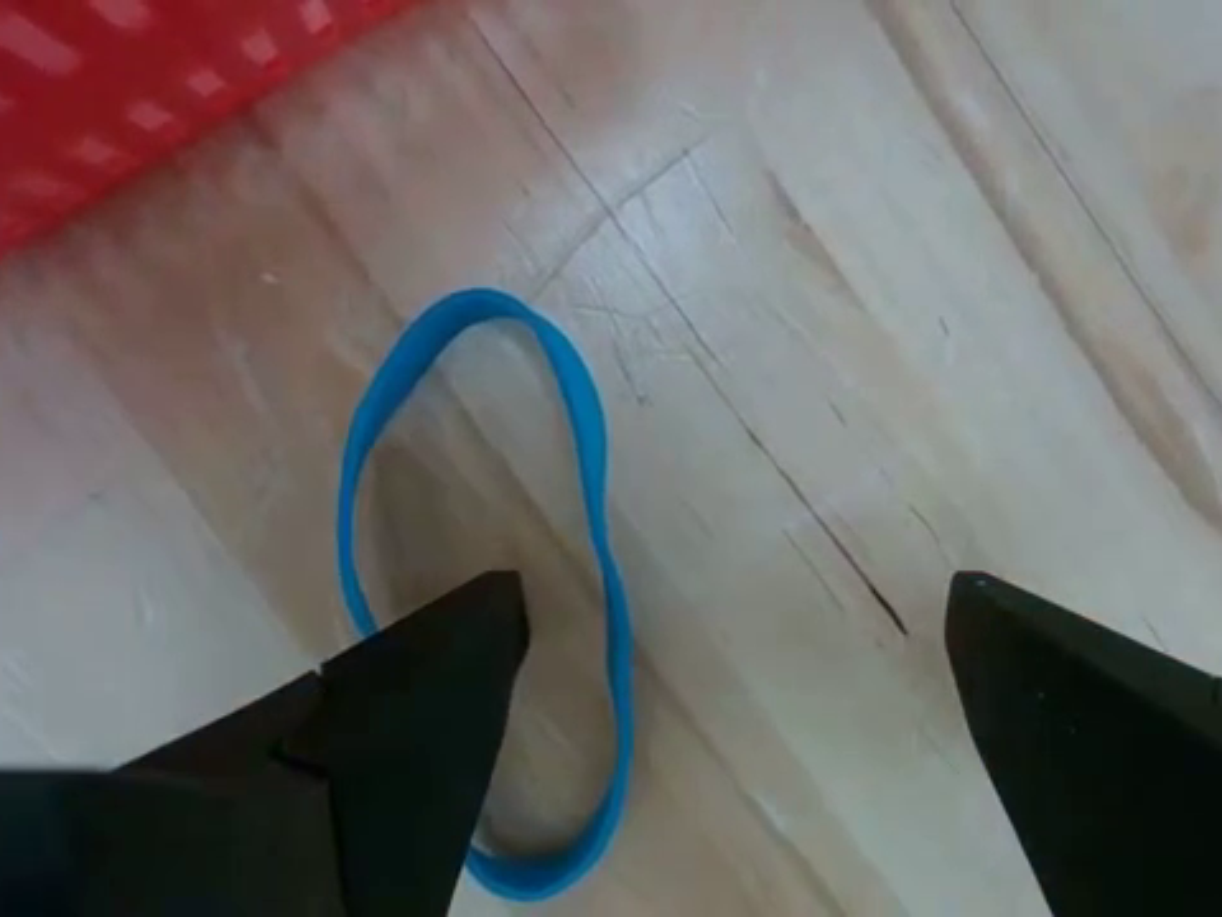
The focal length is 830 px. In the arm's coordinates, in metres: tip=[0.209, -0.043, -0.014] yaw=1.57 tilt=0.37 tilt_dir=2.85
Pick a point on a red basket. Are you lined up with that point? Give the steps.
Red basket: pixel (19, 100)
Spot straight below the gripper: (728, 597)
Gap right in the image ≈ -0.069 m
Gap up in the image ≈ 0.050 m
Image right, in the arm's axes = (cos(yaw), sin(yaw)) = (cos(1.57), sin(1.57)) = (0.001, 1.000)
Image up, in the arm's axes = (-sin(yaw), cos(yaw)) = (-1.000, 0.001)
Move = gap right * image right + gap up * image up = -0.069 * (0.001, 1.000) + 0.050 * (-1.000, 0.001) = (-0.050, -0.069) m
New position = tip + move = (0.209, -0.043) + (-0.050, -0.069) = (0.159, -0.112) m
Distance to move = sqrt((-0.050)^2 + (-0.069)^2) = 0.085 m
Lined up (within 0.02 m)? 0.085 >= 0.02, so no
